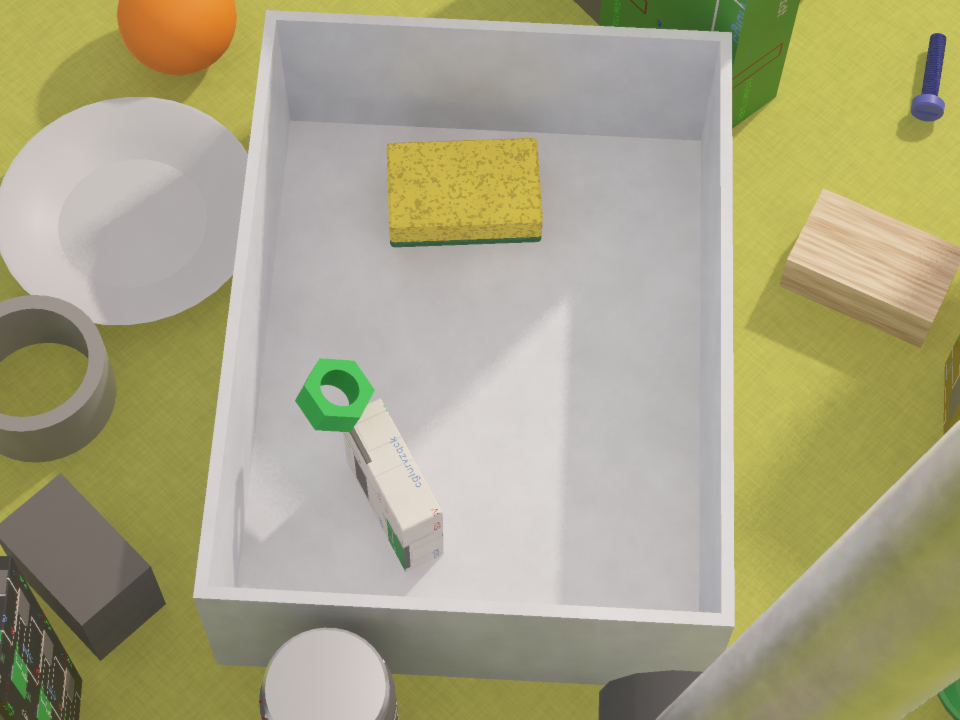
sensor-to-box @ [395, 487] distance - 1.18 m
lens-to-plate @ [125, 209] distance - 1.34 m
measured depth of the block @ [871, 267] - 1.29 m
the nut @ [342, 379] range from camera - 1.19 m
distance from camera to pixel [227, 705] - 1.19 m
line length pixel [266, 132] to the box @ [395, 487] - 0.25 m
